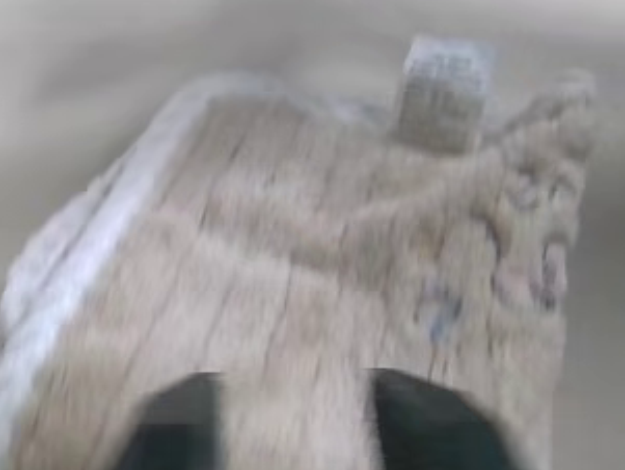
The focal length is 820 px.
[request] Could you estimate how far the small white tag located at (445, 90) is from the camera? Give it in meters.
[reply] 0.228 m or so.
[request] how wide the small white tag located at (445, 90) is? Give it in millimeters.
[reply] 24 mm wide.
